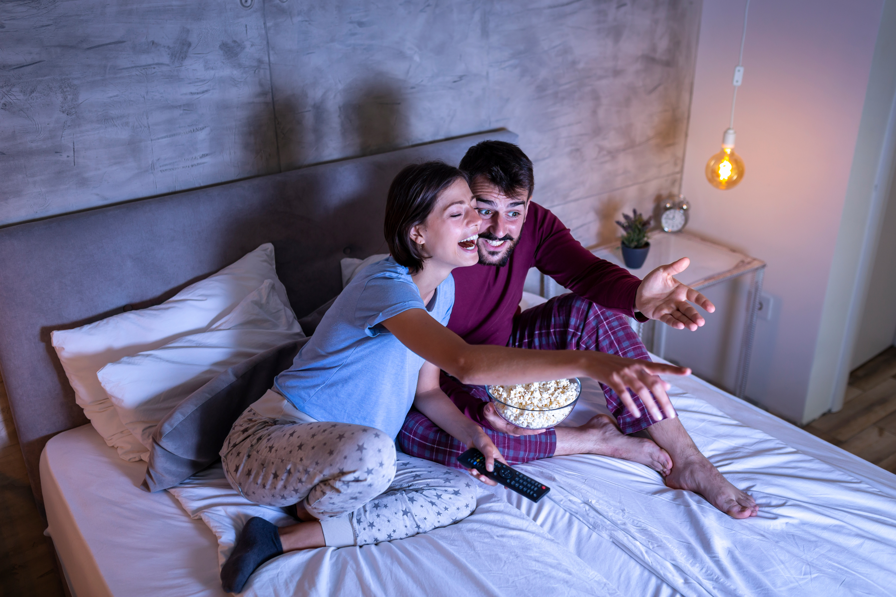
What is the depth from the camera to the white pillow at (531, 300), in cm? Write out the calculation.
Edges: (520, 301), (547, 301)
Physical size across the view ≈ 9.1 cm
Size in the image = 547 − 520 = 27 px
Focal length ≈ 670 px
Distance = focal length × physical size / size in the image = 670 × 9.1 / 27 = 225.8 cm
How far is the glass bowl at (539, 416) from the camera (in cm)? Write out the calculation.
Edges: (490, 400), (580, 391)
Physical size across the view ≈ 18.8 cm
Size in the image = √((580 − 490)² + (400 − 391)²) = 90 px
Distance = focal length × physical size / size in the image = 670 × 18.8 / 90 = 140.0 cm
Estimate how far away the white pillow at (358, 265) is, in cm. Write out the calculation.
Edges: (342, 286), (387, 253)
Physical size across the view ≈ 16.4 cm
Size in the image = √((387 − 342)² + (286 − 253)²) = 56 px
Distance = focal length × physical size / size in the image = 670 × 16.4 / 56 = 196.2 cm
